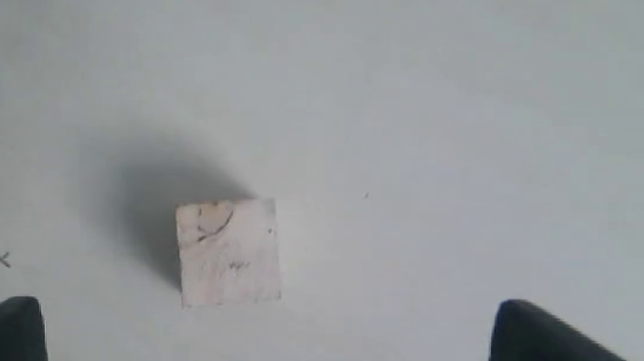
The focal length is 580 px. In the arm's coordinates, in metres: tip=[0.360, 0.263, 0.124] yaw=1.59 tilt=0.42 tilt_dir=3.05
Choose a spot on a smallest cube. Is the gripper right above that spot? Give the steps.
Smallest cube: pixel (230, 251)
Where the gripper would land: (246, 276)
Error right in the picture ~ -0.006 m
Error up in the picture ~ 0.009 m
Picture right, in the arm's axes = (cos(yaw), sin(yaw)) = (cos(1.59), sin(1.59)) = (-0.019, 1.000)
Picture up, in the arm's axes = (-sin(yaw), cos(yaw)) = (-1.000, -0.019)
Move = error right * picture right + error up * picture up = -0.006 * (-0.019, 1.000) + 0.009 * (-1.000, -0.019) = (-0.009, -0.006) m
Target = tip + move = (0.360, 0.263) + (-0.009, -0.006) = (0.351, 0.257) m
Length of the move = sqrt((-0.009)**2 + (-0.006)**2) = 0.011 m
Lined up (within 0.02 m)? 0.011 < 0.02, so yes
